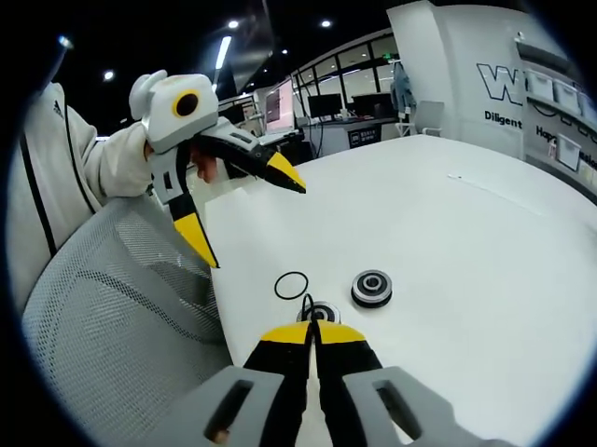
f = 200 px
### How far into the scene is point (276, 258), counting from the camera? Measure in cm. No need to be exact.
29 centimetres.

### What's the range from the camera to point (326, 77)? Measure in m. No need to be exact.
3.66 metres.

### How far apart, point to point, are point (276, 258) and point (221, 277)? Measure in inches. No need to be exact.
4 inches.

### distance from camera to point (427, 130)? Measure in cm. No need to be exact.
162 centimetres.

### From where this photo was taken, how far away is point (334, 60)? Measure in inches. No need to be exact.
125 inches.

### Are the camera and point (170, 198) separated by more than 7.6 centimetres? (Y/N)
Y.

